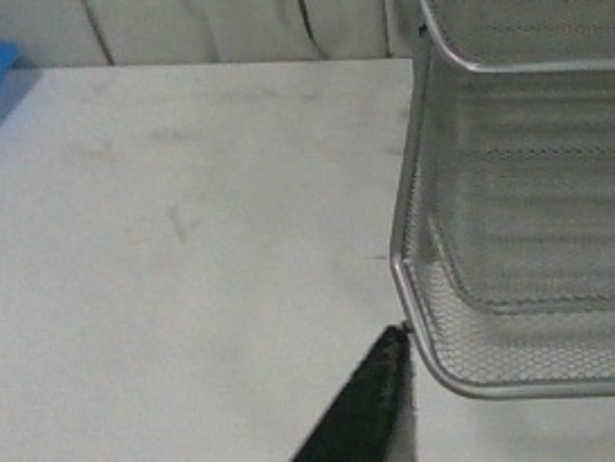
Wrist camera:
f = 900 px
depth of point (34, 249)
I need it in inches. Around 23.3 in
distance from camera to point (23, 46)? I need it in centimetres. Around 78.3 cm
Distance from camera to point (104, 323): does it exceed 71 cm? No
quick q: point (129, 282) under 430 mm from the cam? No
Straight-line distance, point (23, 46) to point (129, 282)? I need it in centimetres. Around 32.4 cm
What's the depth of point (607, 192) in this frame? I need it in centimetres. Around 55.5 cm
